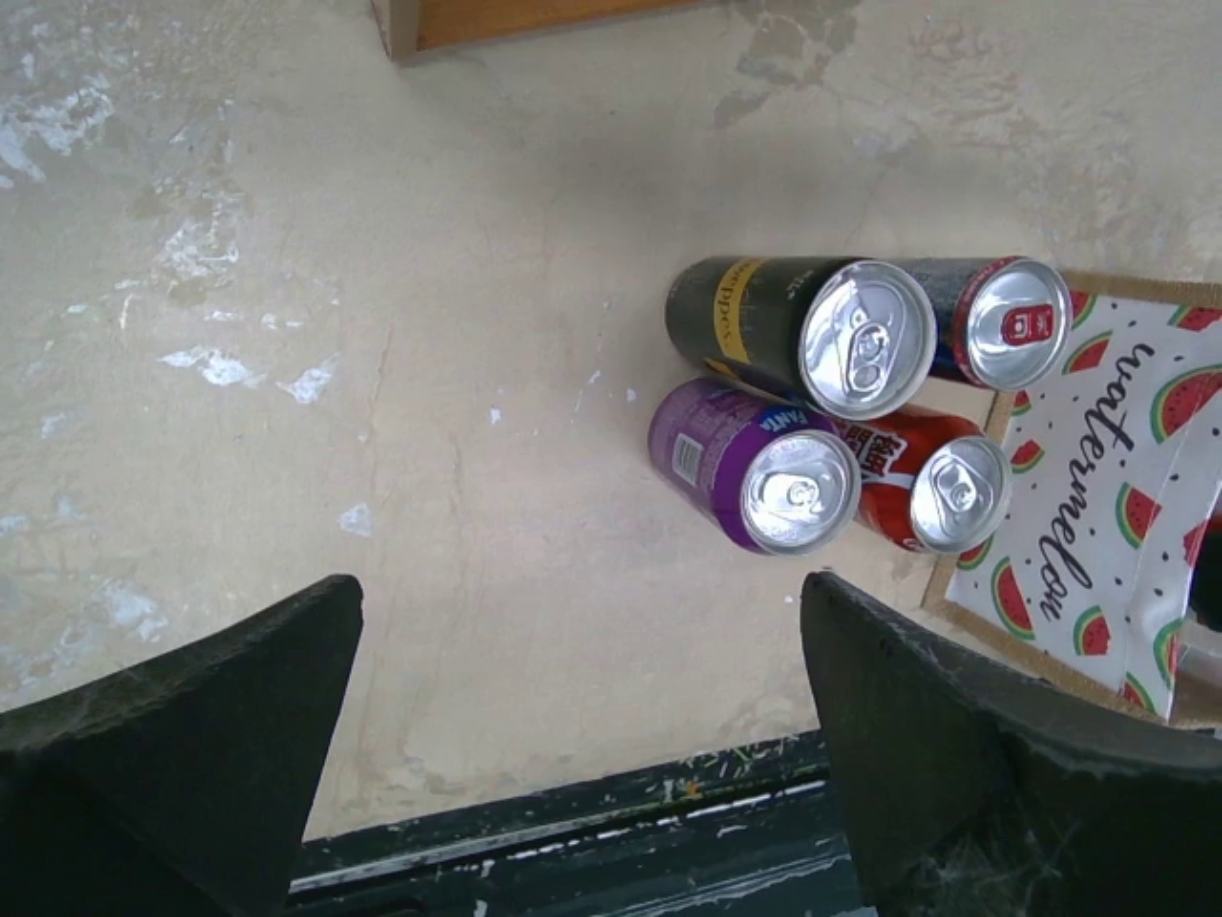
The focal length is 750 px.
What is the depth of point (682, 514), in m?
0.417
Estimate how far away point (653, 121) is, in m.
0.360
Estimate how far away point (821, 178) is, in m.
0.391
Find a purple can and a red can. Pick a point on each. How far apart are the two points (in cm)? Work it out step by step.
Purple can: at (766, 467), depth ≈ 29.6 cm
Red can: at (936, 476), depth ≈ 31.8 cm
Difference in the image plane ≈ 7.8 cm
Depth difference = 31.8 - 29.6 = 2.2 cm
Total distance = √(difference in the image plane² + depth difference²) = √(7.8² + 2.2²) = 8.1 cm
